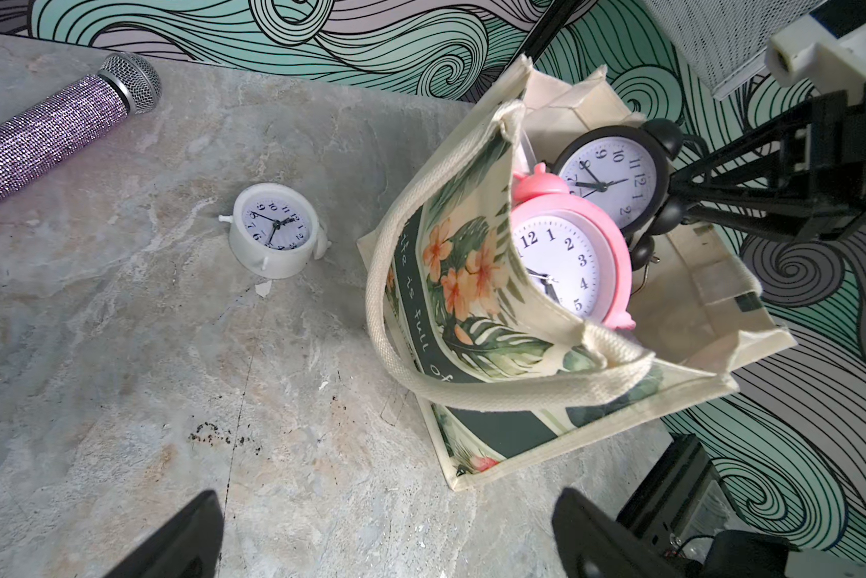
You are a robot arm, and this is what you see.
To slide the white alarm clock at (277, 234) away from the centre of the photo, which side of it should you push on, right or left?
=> Right.
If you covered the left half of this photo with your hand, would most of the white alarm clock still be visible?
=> No.
